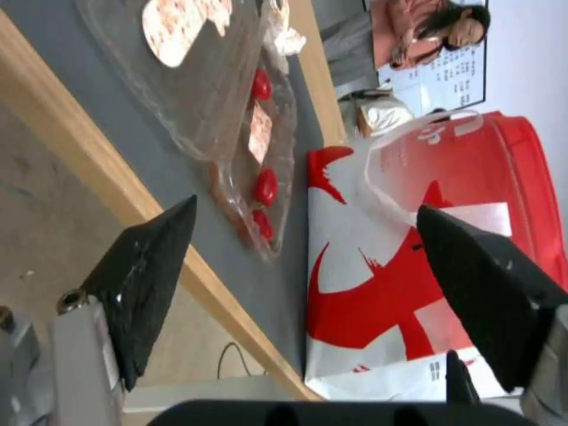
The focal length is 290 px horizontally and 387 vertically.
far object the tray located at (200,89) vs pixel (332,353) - Pixel (332,353)
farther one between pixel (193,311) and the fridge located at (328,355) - Not in frame
